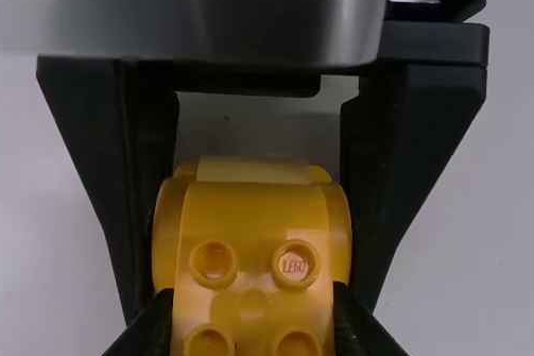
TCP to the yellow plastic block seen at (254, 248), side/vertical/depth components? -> Right: 0.0 inches; up: 0.7 inches; back: 0.0 inches.
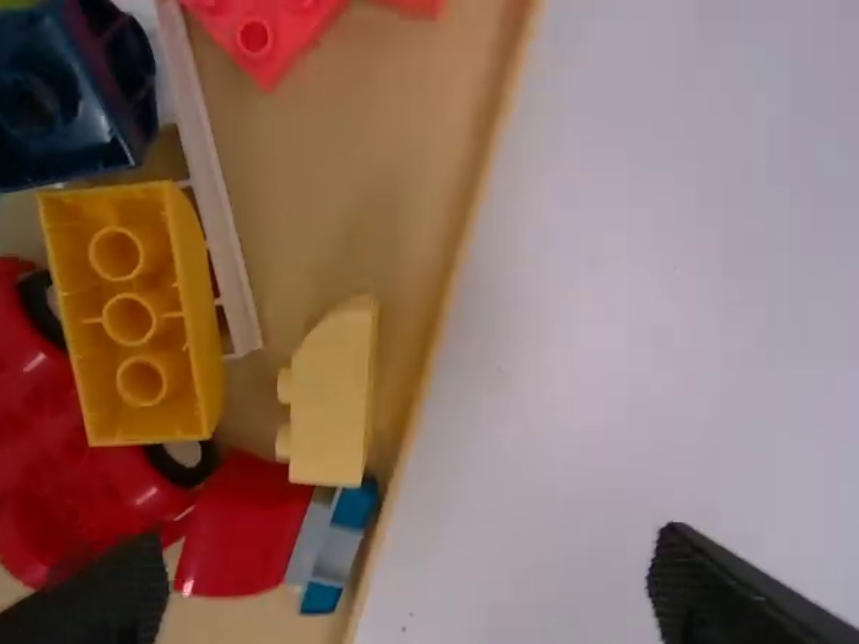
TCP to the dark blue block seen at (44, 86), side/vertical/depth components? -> Left: 2.9 inches; up: 2.8 inches; forward: 2.2 inches.
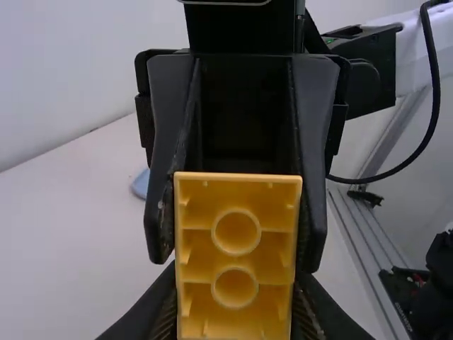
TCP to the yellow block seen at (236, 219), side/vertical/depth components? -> Right: 0.0 inches; up: 1.2 inches; back: 0.4 inches.
